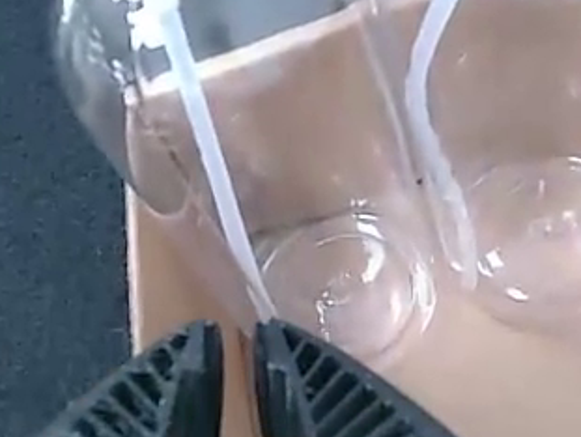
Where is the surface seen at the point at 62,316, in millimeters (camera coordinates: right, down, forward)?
(-52, 22, 193)

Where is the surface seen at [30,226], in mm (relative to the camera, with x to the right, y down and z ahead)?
(-64, 2, 209)

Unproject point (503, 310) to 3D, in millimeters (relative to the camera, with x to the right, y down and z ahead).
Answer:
(41, 18, 162)

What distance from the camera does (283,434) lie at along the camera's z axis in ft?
0.380

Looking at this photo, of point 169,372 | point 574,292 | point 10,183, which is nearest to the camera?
point 169,372

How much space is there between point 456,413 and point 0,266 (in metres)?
0.115

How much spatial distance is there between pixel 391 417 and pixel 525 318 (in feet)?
0.213

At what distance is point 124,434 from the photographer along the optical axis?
0.343 feet

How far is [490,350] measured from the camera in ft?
0.523

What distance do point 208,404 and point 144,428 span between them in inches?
0.66

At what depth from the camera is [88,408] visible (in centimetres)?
10.6

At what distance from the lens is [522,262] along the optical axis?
0.161 m

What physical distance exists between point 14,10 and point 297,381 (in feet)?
0.597

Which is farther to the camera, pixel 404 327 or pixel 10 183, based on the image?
pixel 10 183

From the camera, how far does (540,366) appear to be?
0.155 metres

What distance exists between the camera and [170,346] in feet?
0.396

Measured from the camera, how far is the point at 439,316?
6.54 inches

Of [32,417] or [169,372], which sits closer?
[169,372]

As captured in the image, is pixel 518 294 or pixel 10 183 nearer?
pixel 518 294

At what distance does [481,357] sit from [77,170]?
0.112 metres

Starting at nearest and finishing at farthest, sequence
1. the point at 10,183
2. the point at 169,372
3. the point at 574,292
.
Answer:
the point at 169,372
the point at 574,292
the point at 10,183

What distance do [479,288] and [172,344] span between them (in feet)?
0.228

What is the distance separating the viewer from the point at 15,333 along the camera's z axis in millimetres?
195
